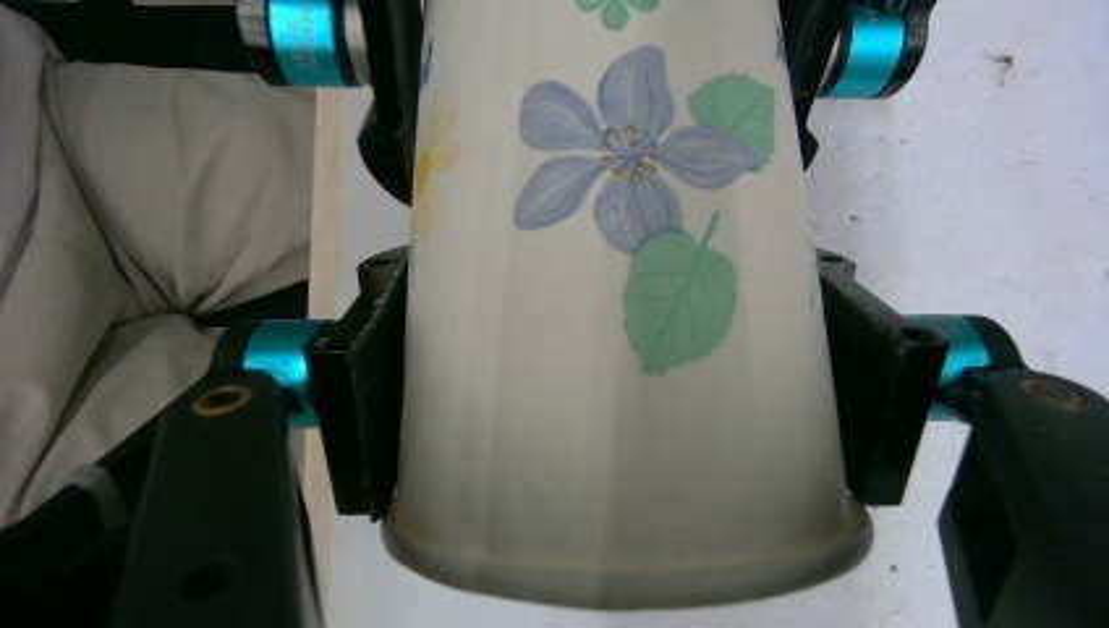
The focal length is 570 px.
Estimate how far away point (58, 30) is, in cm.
47.3
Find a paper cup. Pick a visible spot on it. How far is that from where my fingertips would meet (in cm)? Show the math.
Where the fingertips would meet: at (598, 346), depth ≈ 11.2 cm
Paper cup: at (615, 422), depth ≈ 6.1 cm
Forward = object depth - fingertip depth = 6.1 - 11.2 = -5.1 cm
Right of the fingertips ≈ -0.2 cm
Down from the fingertips ≈ 0.5 cm
Straight-line distance = √(forward² + right² + down²) = √((-5.1)² + (-0.2)² + 0.5²) = 5.1 cm
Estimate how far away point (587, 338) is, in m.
0.062
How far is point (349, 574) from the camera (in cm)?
20.1
